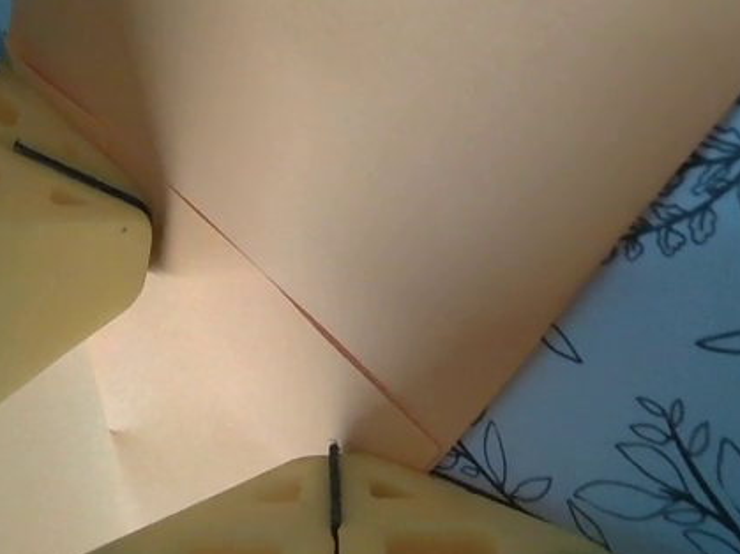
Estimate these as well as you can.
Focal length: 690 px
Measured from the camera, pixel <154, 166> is 9.8 cm away.
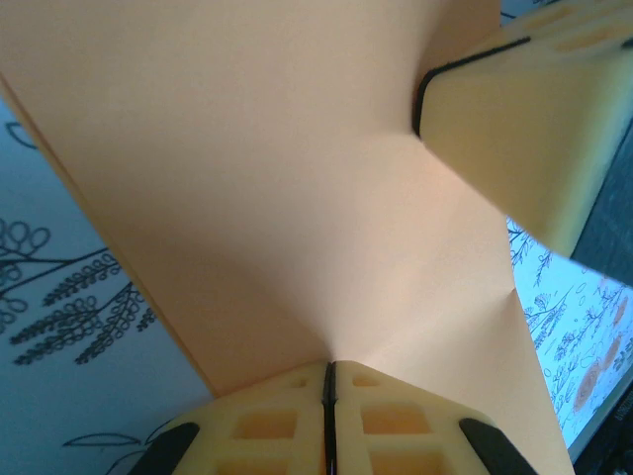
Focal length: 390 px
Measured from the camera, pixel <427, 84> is 8.1 cm away.
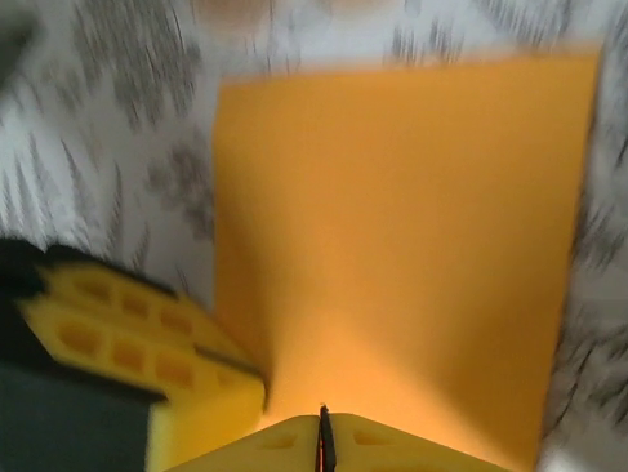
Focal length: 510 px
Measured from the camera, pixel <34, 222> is 23.4 cm away.
